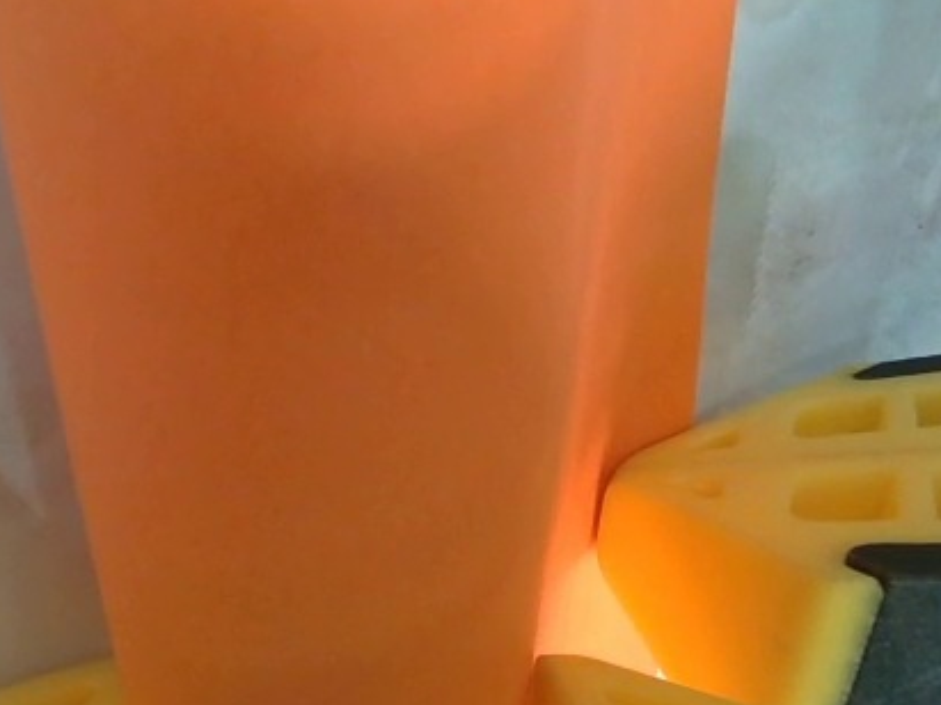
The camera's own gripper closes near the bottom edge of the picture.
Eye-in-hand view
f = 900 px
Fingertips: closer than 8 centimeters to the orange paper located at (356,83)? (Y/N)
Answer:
Y
